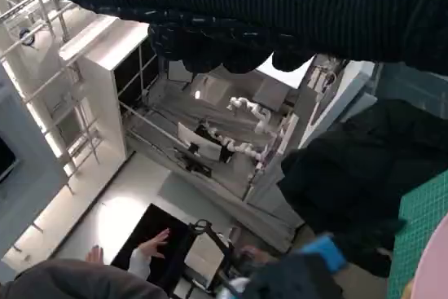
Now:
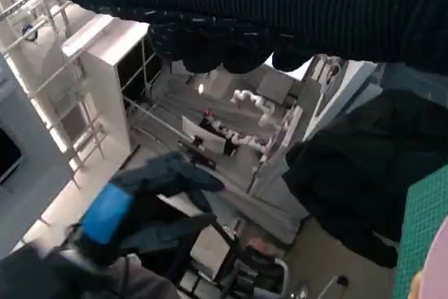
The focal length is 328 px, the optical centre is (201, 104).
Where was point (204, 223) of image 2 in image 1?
[198, 231]
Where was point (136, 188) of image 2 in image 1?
moved
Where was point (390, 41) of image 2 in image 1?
on the gripper
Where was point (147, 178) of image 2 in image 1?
moved
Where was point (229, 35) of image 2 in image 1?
on the gripper
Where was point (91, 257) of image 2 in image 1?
moved
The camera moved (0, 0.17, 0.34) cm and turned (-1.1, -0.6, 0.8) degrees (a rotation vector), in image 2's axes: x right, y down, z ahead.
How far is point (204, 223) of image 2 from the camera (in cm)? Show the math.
Same point in image 1: (198, 231)
Lens distortion: small
Corrected for the turn = (198, 231) rotated by (1.1, 0.6, -0.8) degrees = (203, 224)
Disparity in x = 203 - 204 = -1 px, too small to triangulate
Estimated depth ≈ 31.0 cm
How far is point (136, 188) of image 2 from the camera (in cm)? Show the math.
Same point in image 1: it moved, so can't triangulate
Estimated depth ≈ 29.8 cm
